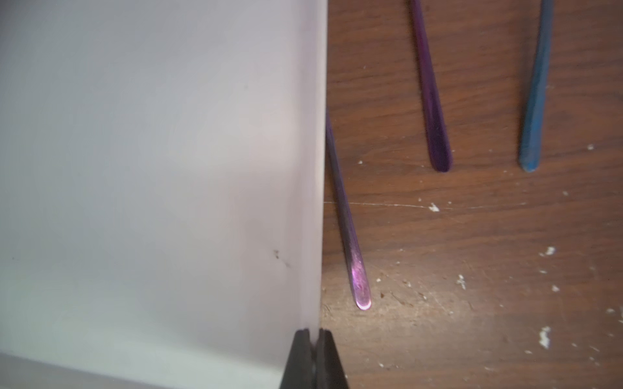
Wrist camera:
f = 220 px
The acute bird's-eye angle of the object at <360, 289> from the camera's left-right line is 76°.
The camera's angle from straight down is 2°.
